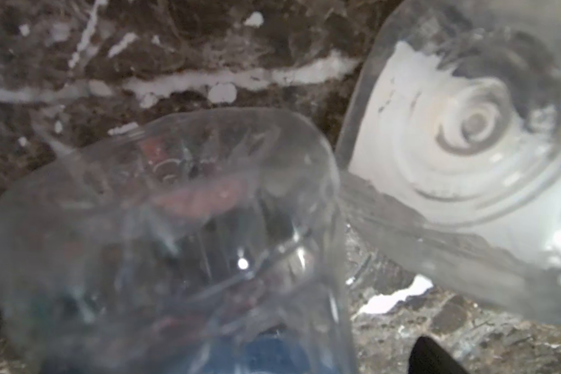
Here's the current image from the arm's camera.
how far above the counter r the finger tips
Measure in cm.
2.8 centimeters
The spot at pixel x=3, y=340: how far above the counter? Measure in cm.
0.0 centimeters
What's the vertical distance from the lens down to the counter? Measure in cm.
10.4 centimeters
